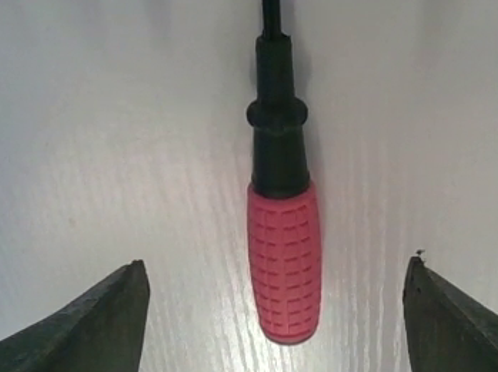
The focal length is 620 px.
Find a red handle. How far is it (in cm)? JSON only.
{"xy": [283, 218], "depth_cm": 17.0}
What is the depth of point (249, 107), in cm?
16.6
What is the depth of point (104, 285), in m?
0.125
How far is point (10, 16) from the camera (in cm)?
15.7
